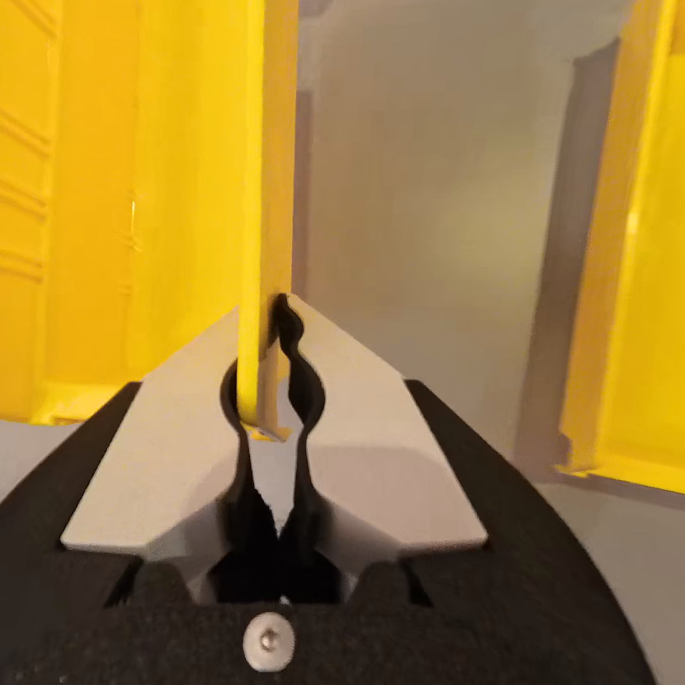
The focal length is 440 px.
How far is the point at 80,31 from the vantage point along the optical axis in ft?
0.569

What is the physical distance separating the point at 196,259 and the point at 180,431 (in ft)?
0.446

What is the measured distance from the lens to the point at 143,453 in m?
0.073

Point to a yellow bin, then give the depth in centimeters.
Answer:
(12, 104), 14.6 centimeters

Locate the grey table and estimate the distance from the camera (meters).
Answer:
[432, 160], 0.334 meters

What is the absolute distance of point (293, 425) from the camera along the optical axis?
33.7cm

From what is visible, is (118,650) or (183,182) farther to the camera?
(183,182)

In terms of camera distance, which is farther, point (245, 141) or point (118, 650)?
point (245, 141)

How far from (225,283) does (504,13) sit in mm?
299

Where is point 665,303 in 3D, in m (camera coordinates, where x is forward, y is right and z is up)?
(0.304, 0.194, 0.024)

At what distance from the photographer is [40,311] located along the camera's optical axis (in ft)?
0.512

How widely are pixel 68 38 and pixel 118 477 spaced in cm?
19.8

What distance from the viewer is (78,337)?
172 mm

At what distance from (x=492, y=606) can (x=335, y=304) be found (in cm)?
28.8

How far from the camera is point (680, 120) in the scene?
309 millimetres

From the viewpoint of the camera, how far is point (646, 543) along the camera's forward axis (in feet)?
0.979

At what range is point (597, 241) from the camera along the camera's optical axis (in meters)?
0.286

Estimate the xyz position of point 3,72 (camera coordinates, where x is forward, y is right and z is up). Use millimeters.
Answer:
(142, -126, 99)
